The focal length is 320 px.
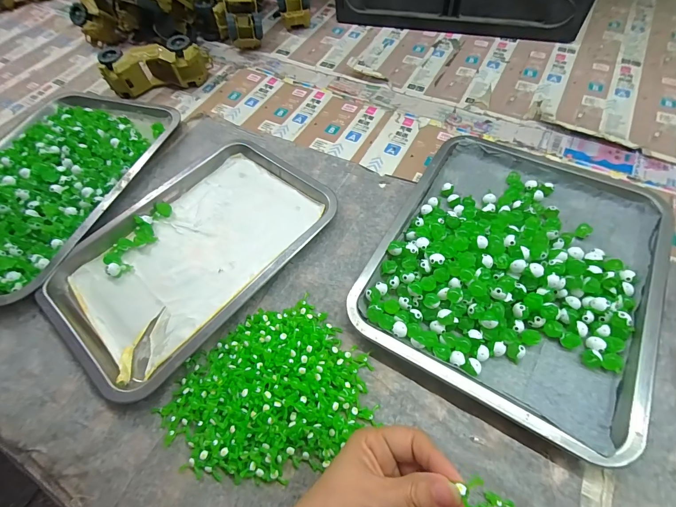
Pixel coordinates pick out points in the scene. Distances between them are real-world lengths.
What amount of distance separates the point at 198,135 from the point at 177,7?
301 millimetres

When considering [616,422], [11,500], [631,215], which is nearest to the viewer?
[616,422]

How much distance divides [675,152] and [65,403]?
0.765 meters

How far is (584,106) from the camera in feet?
1.576

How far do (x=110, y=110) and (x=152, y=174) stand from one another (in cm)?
17.9

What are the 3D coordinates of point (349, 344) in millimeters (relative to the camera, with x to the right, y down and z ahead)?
(12, 91, 325)

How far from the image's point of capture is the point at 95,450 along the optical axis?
288mm

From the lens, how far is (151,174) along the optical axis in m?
0.460

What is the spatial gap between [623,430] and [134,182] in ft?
1.935

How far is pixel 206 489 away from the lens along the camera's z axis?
0.890 ft

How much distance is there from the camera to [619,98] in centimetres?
48.1

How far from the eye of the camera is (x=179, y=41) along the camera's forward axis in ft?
1.774

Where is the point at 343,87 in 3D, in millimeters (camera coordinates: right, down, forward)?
(10, -277, 540)

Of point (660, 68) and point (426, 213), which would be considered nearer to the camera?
point (426, 213)

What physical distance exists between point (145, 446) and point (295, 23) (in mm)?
692

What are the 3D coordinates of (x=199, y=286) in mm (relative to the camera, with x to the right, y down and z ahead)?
(-157, 37, 370)

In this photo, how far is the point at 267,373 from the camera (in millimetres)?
296

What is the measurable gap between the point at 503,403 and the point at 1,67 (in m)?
1.010

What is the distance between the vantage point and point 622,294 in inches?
12.60

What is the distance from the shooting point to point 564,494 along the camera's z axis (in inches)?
10.01

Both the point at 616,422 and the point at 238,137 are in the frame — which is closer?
the point at 616,422

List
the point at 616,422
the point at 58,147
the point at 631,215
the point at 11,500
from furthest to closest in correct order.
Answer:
the point at 11,500
the point at 58,147
the point at 631,215
the point at 616,422

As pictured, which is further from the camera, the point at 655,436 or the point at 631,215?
the point at 631,215
